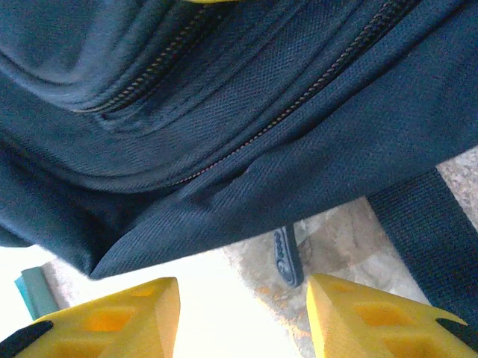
Question: What's the offset between my fingertips and the dark strap at (427,225), per axis of my own frame in inches?
Answer: Right by 2.4 inches, then up by 0.7 inches, then forward by 0.4 inches

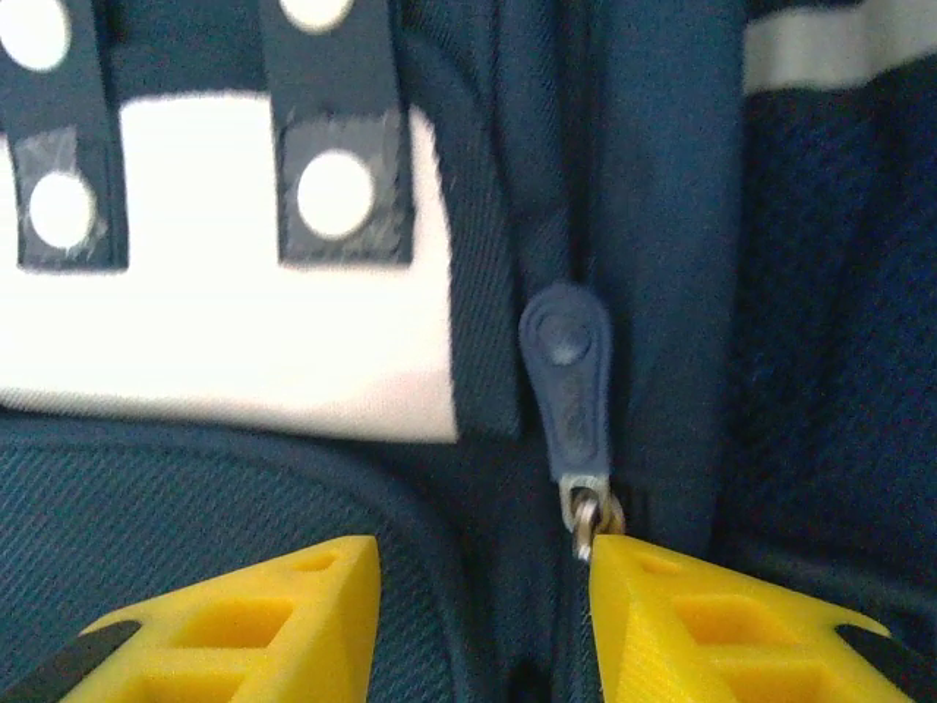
Question: What's the offset between my fingertips and the strap at (60,125), per axis of my own frame in inches?
Answer: Left by 2.9 inches, then up by 2.5 inches, then forward by 1.5 inches

